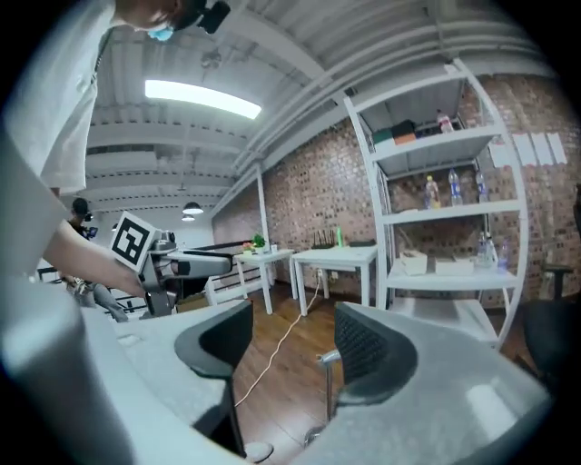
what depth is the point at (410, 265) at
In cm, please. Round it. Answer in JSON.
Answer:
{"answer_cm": 74}
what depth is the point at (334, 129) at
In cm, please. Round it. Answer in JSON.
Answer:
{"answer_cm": 154}
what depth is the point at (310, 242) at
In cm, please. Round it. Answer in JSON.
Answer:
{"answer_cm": 206}
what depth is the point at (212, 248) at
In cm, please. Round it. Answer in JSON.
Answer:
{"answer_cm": 215}
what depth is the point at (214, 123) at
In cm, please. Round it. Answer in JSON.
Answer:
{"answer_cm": 176}
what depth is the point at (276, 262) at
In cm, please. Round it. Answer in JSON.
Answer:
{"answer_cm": 275}
